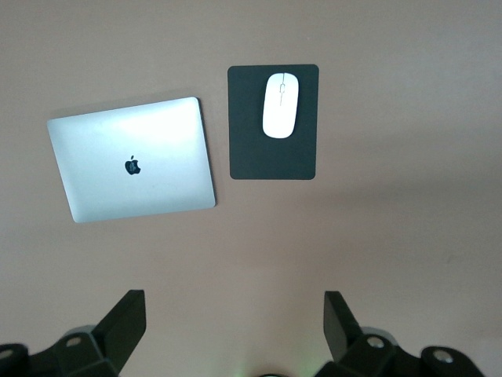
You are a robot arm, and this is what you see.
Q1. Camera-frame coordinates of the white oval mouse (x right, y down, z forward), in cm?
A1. 4.8, -15.3, 54.0

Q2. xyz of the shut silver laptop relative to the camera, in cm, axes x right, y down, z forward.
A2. -23.2, -6.7, 58.8

